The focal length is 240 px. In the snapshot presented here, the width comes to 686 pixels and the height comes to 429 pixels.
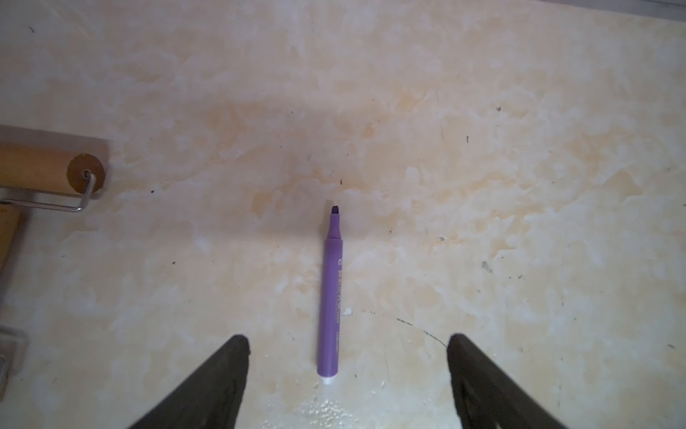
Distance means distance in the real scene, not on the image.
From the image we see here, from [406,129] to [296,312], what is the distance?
0.178 meters

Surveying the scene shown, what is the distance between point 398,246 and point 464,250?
59 mm

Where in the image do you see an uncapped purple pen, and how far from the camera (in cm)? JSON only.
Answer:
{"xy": [329, 296], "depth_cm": 18.3}

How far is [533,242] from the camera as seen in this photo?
21.8 cm

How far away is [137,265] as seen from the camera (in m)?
0.184

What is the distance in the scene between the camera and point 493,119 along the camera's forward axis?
0.774ft

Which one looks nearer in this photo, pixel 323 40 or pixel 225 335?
pixel 225 335

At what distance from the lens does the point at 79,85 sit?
0.669 feet

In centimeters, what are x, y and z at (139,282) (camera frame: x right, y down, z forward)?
(-15.7, 5.0, 18.2)

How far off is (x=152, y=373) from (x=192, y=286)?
6.0 centimetres

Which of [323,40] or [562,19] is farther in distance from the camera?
[562,19]

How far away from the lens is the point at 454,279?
0.205m

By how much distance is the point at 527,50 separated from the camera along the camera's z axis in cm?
25.5

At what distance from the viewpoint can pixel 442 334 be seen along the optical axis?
19.6 cm

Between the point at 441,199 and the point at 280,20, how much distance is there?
0.222 metres

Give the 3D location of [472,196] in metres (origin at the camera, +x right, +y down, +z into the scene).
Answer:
(0.114, -0.013, 0.220)

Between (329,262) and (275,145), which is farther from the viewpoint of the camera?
(275,145)

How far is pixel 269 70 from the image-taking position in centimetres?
22.2

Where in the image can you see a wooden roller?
(47, 169)
